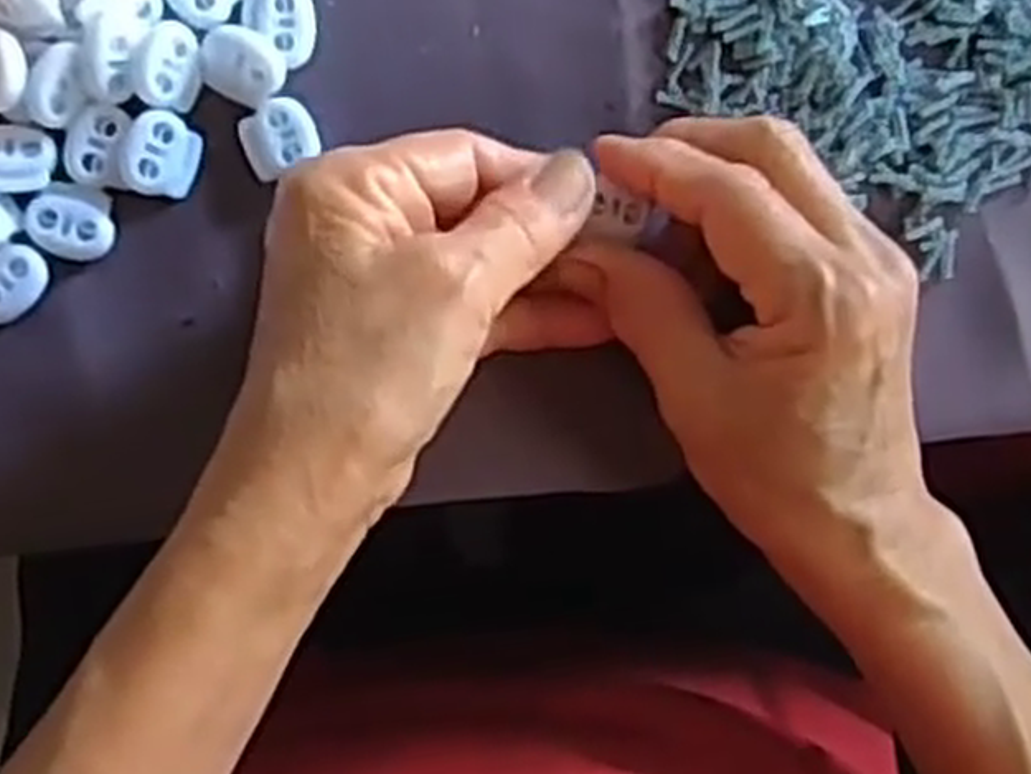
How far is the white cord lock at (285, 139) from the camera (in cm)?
35.3
